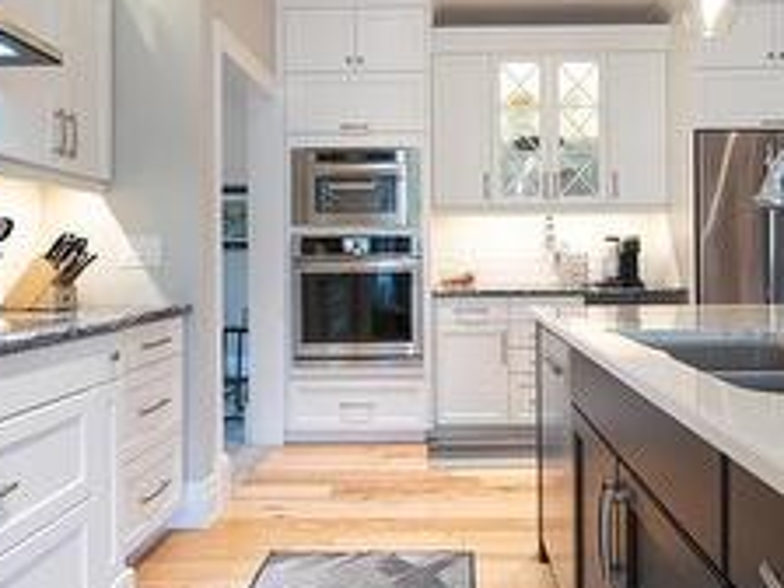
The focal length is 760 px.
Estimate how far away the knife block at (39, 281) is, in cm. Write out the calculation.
Edges: (6, 289), (68, 289)
Real size ≈ 21.1 cm
Apparent size = 68 - 6 = 62 px
Distance from the camera = focal length × real size / apparent size = 760 × 21.1 / 62 = 258.6 cm
